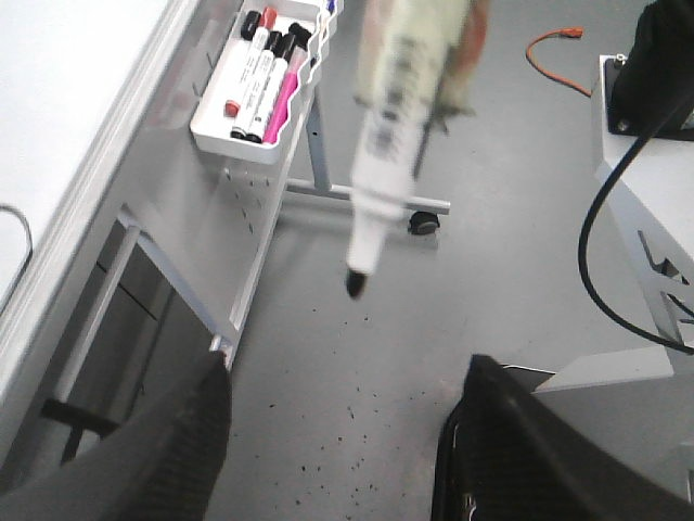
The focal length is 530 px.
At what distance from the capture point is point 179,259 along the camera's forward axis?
491mm

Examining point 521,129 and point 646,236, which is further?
point 521,129

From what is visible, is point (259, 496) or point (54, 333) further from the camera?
point (259, 496)

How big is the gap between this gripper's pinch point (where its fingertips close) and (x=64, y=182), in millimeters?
246

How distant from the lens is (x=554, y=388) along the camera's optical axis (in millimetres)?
757

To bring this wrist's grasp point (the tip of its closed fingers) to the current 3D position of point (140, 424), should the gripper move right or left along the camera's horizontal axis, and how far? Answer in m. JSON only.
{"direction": "left", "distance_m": 0.031}

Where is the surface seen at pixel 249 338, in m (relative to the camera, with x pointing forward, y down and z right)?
(1.097, 0.203, -0.200)

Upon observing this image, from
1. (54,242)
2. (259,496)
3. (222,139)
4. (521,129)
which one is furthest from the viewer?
(521,129)

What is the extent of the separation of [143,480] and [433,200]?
1103 millimetres

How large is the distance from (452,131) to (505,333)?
0.524 meters

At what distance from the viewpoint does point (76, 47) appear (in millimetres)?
310

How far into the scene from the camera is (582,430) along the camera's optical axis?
2.087ft

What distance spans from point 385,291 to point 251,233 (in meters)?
0.492

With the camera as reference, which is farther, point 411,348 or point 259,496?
point 411,348

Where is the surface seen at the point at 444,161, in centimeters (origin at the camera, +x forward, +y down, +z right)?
(129.6, -18.8, 23.4)

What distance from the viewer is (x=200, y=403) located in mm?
90

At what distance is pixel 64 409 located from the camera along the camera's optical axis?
14.24 inches

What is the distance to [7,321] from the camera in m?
0.265

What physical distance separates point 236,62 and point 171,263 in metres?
0.216

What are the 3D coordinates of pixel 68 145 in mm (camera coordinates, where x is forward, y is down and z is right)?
(300, -52, -155)

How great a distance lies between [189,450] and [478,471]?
0.176 feet

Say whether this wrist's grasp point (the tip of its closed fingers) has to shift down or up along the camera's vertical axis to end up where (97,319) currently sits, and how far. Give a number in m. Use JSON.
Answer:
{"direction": "down", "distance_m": 0.025}

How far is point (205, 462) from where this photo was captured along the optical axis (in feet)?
0.316

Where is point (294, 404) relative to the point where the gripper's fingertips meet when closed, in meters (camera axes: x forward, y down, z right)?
(0.913, 0.284, -0.102)

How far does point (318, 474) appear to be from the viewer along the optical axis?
0.971 meters

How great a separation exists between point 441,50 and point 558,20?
63.68 inches

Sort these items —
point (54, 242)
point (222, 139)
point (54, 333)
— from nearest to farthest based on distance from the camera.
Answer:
point (54, 242) < point (54, 333) < point (222, 139)
